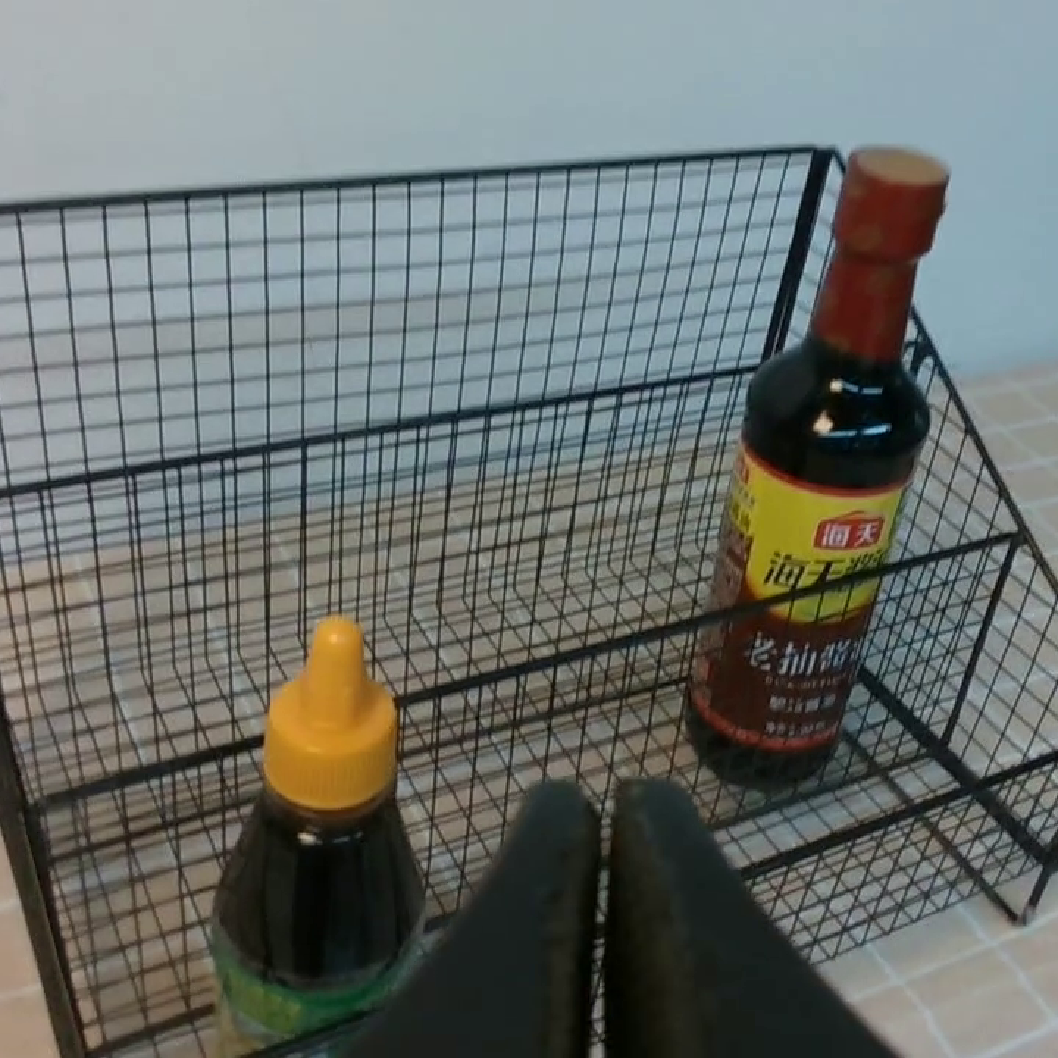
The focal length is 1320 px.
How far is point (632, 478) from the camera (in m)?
0.780
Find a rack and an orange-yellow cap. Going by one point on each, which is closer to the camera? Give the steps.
Rack: pixel (299, 401), depth ≈ 64.3 cm
Orange-yellow cap: pixel (331, 729), depth ≈ 30.9 cm
Comparison: 30.9 < 64.3
Closer to the camera: orange-yellow cap
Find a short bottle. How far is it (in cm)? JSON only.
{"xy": [318, 901], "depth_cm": 32.9}
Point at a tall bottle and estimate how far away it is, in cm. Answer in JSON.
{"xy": [833, 431], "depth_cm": 42.4}
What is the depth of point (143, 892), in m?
0.496
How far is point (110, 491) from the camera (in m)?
0.639
